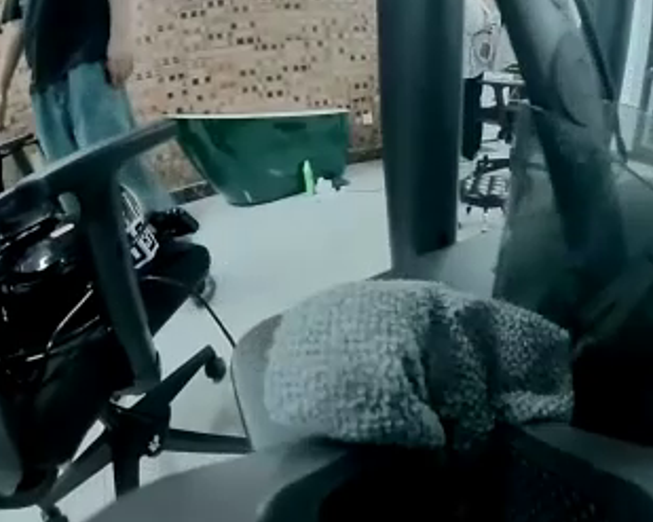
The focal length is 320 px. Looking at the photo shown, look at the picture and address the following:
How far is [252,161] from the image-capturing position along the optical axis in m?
2.193

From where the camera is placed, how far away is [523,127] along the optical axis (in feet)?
0.278

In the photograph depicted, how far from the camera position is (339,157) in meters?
2.465

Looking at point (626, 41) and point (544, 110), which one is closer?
point (544, 110)

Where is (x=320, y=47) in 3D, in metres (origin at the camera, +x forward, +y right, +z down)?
(2.459, -0.165, -1.736)

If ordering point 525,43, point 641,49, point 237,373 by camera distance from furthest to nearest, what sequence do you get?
1. point 641,49
2. point 237,373
3. point 525,43

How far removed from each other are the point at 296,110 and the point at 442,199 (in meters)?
2.758

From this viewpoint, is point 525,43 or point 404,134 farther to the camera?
point 404,134

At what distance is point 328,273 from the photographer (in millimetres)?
1488

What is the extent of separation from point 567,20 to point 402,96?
100 millimetres

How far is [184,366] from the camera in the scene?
894 mm

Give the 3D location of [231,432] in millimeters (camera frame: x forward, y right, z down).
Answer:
(838, -272, 439)

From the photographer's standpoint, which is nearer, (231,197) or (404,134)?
(404,134)

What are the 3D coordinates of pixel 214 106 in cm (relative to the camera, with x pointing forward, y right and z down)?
(244.7, -90.9, -113.9)

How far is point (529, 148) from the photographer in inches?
3.38

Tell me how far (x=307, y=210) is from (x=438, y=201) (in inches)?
78.74

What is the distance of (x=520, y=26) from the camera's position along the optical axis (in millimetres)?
67

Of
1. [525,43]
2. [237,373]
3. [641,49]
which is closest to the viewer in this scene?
[525,43]

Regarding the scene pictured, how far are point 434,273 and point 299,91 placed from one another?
9.153 ft

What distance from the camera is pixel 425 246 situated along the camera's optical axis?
0.202 m

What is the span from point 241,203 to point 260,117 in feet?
2.050

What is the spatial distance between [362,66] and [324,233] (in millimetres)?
1759

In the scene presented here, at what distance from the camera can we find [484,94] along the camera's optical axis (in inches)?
76.99
